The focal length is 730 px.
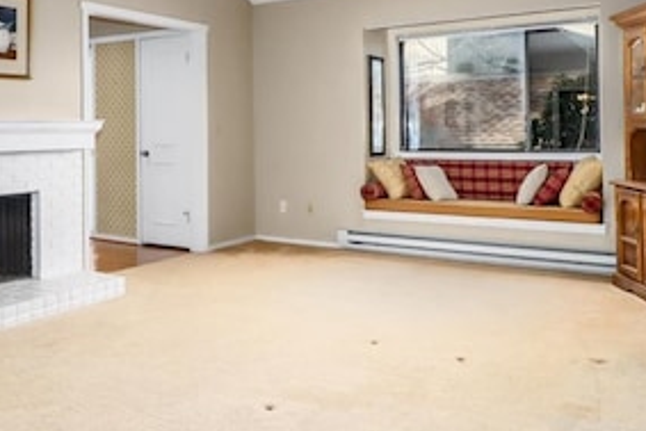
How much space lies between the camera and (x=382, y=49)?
7.14 metres

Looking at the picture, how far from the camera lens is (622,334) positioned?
14.2 ft

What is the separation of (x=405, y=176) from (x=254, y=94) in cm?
175

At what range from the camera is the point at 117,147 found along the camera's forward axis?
740 centimetres

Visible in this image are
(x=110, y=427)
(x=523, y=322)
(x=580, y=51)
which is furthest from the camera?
(x=580, y=51)

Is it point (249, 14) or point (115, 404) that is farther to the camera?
point (249, 14)

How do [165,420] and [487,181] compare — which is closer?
[165,420]

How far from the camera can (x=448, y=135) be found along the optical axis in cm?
712

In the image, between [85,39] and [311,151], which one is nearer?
[85,39]

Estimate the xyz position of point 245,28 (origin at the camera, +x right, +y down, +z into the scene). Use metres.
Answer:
(-0.80, -1.92, 7.22)

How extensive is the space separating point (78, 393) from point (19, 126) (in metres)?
2.14

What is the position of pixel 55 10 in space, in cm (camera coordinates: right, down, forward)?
(-195, -150, 496)

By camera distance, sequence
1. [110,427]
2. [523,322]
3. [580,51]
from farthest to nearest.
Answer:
[580,51] > [523,322] > [110,427]

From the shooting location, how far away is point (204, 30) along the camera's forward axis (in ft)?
21.7

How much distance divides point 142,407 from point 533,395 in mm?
1650

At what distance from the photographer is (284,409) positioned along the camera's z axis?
10.1 ft

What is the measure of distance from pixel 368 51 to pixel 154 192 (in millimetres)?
2514

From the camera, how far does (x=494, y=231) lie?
21.1ft

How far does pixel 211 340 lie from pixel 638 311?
2.66m

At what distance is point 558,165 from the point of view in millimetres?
6436

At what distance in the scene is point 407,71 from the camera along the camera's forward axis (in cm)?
720

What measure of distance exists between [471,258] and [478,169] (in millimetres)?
892

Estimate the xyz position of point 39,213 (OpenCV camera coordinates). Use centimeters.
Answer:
(-197, -1, 484)
